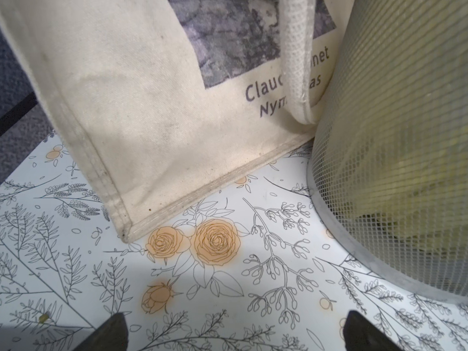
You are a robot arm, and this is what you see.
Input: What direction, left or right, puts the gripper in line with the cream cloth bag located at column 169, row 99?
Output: left
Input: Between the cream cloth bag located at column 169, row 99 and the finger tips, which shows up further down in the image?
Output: the finger tips
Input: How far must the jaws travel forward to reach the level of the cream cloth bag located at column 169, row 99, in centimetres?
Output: ~9.5 cm
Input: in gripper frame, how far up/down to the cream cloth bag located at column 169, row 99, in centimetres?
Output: up 7.5 cm
